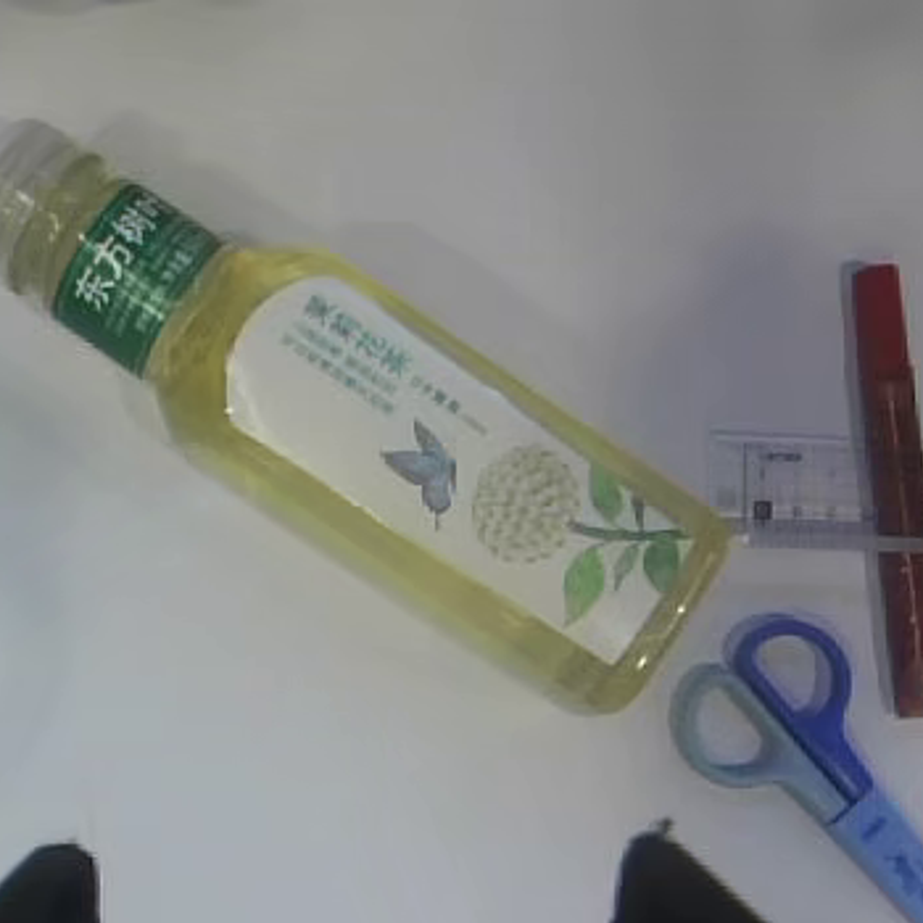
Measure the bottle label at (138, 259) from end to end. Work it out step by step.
Physical size ≈ 3.9 cm
Edges: (88, 342), (171, 207)
Size in the image = √((171 - 88)² + (342 - 207)²) = 158 px
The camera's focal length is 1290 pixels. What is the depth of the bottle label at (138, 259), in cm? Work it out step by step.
Depth = focal length × physical size / size in the image = 1290 × 3.9 / 158 = 31.8 cm
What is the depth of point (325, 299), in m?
0.310
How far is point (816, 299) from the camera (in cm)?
38.7
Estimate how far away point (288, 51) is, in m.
0.377
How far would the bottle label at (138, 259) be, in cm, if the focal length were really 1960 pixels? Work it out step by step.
Depth = focal length × physical size / size in the image = 1960 × 3.9 / 158 = 48.4 cm
